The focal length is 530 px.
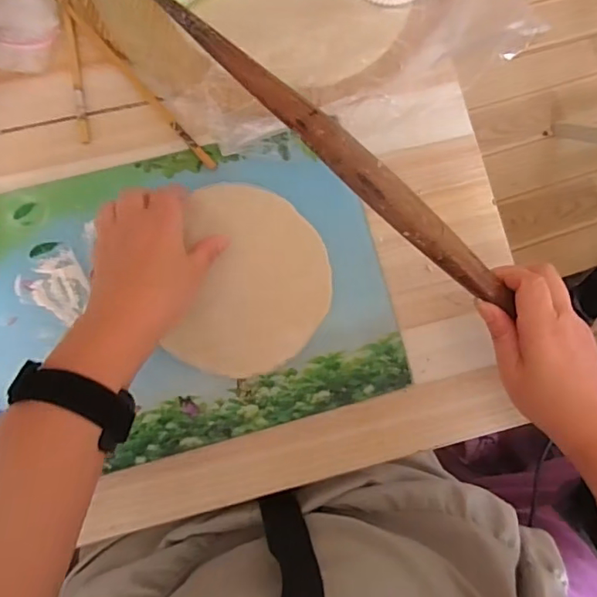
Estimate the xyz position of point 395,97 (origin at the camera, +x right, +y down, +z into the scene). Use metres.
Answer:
(0.088, -0.179, 0.461)

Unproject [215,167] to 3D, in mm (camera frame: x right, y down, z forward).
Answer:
(-70, -113, 464)

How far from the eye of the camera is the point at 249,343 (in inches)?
17.87

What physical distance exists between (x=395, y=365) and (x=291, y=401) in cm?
9.1

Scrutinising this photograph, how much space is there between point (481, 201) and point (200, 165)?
9.73 inches

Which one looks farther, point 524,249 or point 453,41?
point 524,249

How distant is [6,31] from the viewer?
0.462m

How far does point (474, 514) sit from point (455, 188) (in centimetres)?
27.6

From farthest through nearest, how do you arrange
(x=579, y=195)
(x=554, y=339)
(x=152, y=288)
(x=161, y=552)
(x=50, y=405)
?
(x=579, y=195) → (x=161, y=552) → (x=152, y=288) → (x=554, y=339) → (x=50, y=405)

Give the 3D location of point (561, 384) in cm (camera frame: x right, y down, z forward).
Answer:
(17.2, 5.6, 33.2)

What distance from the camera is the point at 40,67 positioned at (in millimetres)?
474

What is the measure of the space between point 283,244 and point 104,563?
0.295 meters

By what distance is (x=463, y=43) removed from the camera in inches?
18.35

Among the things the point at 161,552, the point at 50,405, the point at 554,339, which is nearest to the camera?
the point at 50,405

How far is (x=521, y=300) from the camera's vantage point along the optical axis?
1.131 ft

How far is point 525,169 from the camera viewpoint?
3.531ft

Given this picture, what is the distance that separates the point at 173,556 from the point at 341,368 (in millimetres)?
194

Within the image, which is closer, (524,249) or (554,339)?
(554,339)

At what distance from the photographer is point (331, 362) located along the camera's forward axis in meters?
0.445

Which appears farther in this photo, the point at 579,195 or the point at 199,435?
the point at 579,195

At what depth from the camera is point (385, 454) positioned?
434 mm

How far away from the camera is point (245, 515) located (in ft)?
1.454

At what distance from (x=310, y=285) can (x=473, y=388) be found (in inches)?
6.47
